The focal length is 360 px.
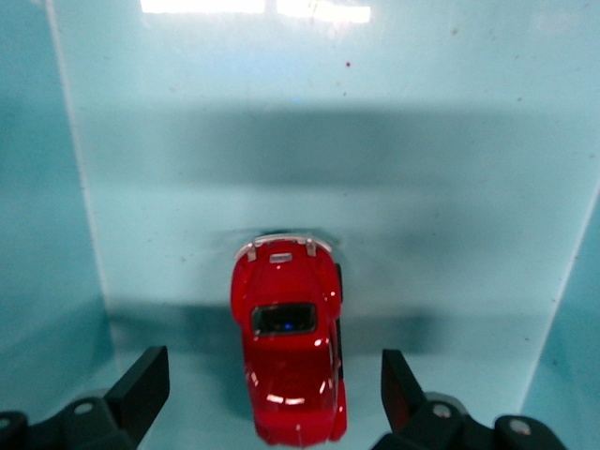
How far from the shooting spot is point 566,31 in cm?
12.9

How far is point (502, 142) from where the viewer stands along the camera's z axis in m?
0.144

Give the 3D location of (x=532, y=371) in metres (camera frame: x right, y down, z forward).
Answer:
(0.119, 0.075, 0.186)

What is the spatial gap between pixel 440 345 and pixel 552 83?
0.125m

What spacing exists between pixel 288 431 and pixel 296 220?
84 millimetres

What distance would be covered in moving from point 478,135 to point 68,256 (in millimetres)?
172

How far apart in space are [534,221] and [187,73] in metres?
0.156

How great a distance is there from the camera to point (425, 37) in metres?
0.130

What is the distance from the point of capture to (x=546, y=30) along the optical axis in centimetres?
12.9

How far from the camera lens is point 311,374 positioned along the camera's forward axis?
13.3cm

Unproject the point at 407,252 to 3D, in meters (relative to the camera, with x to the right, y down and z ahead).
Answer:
(0.047, 0.012, 0.163)

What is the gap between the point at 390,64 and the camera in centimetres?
13.4

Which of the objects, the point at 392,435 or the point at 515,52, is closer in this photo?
the point at 392,435

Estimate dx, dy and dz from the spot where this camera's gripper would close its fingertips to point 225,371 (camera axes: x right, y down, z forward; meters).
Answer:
(-0.029, 0.016, 0.026)

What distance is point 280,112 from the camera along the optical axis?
0.462 ft

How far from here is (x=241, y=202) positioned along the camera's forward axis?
155 millimetres

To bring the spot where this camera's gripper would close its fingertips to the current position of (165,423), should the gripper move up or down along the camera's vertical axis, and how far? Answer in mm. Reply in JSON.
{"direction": "down", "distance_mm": 52}

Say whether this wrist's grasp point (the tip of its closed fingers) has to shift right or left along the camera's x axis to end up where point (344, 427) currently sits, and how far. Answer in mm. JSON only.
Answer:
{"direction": "right", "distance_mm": 29}

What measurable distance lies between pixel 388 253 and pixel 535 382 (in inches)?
4.27

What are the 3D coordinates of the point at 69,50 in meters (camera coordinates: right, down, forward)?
(-0.086, -0.065, 0.133)

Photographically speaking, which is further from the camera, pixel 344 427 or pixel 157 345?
pixel 157 345

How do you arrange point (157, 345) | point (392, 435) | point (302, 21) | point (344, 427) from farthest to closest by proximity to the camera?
point (157, 345) → point (344, 427) → point (302, 21) → point (392, 435)

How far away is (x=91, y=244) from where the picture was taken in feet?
0.524

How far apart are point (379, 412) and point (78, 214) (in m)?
0.180

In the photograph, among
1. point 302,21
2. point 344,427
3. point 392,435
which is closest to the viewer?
point 392,435

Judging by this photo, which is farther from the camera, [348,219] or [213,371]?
[213,371]

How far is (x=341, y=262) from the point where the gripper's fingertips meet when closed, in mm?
52
